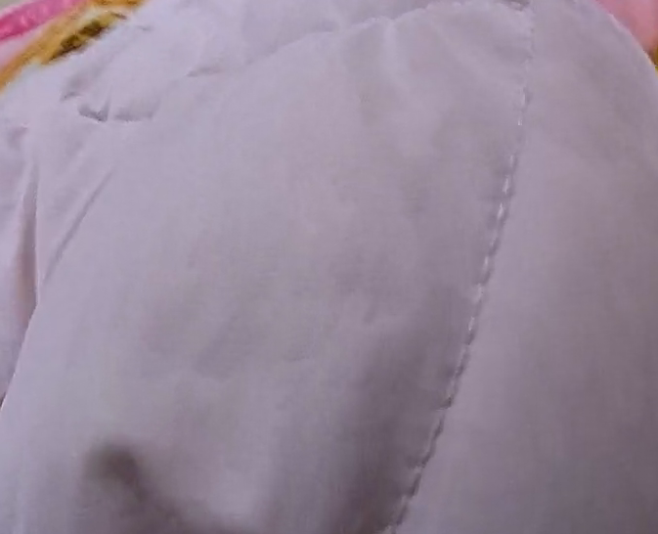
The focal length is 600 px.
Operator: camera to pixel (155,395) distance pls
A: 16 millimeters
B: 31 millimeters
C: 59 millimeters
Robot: C
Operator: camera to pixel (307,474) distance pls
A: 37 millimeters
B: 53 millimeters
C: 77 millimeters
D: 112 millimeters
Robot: B
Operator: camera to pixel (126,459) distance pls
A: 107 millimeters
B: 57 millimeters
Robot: B
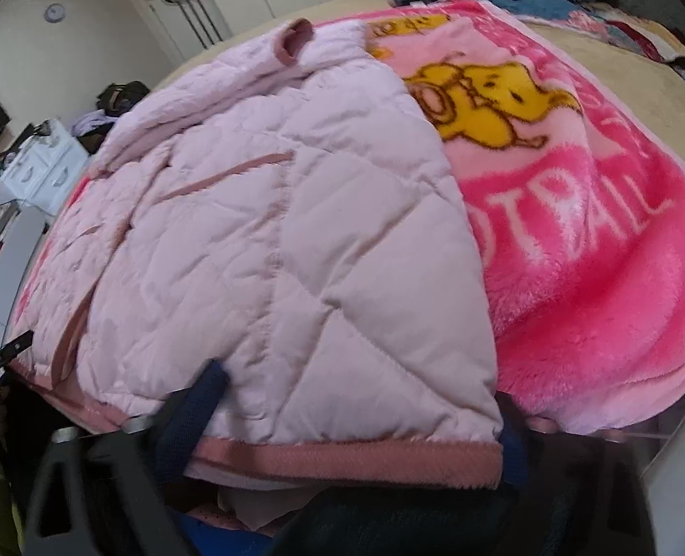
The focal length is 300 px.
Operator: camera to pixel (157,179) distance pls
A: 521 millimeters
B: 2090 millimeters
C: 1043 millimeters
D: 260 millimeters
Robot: D
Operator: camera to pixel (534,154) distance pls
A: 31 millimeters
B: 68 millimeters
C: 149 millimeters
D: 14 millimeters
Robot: C
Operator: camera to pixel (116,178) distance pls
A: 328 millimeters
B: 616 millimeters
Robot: A
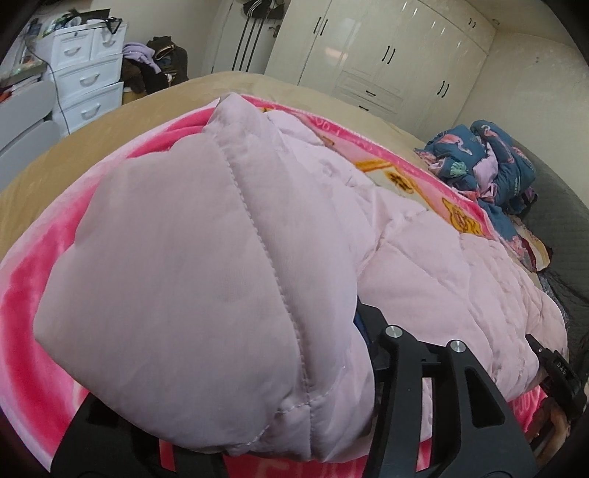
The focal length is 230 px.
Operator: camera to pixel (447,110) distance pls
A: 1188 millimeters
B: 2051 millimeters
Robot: B
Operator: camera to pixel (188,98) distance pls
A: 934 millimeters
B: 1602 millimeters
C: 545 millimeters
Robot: C
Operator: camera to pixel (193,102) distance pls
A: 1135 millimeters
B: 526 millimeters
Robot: B
